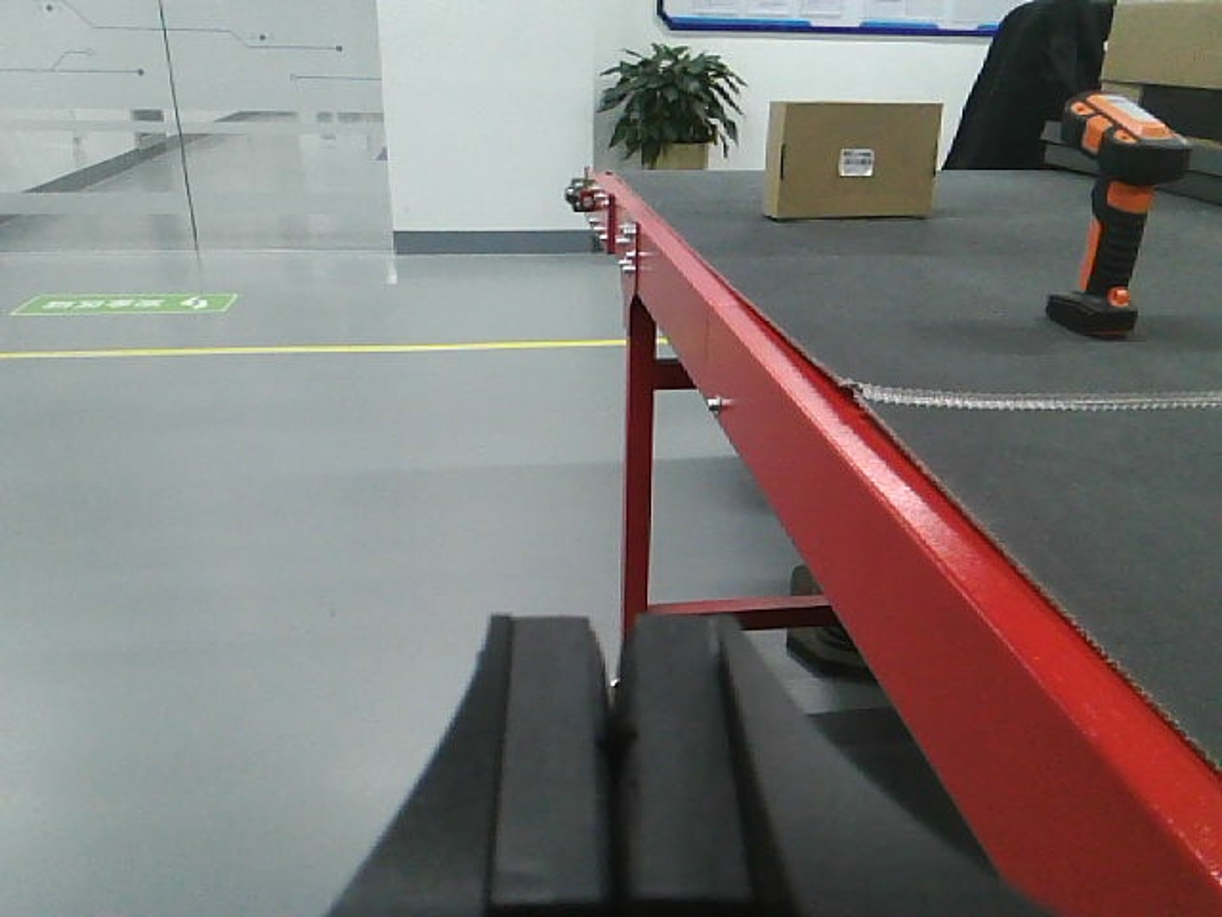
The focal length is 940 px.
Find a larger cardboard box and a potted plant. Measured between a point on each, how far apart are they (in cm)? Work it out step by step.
Larger cardboard box: pixel (842, 157), depth ~ 129.4 cm
Potted plant: pixel (676, 94), depth ~ 398.3 cm
Difference across the image ~ 103.0 cm
Depth difference = 398.3 - 129.4 = 268.9 cm
Straight-line distance = sqrt(difference across the image**2 + depth difference**2) = sqrt(103.0**2 + 268.9**2) = 288.0 cm
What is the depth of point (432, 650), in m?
1.58
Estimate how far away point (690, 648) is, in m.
0.11
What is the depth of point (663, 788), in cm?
9.0
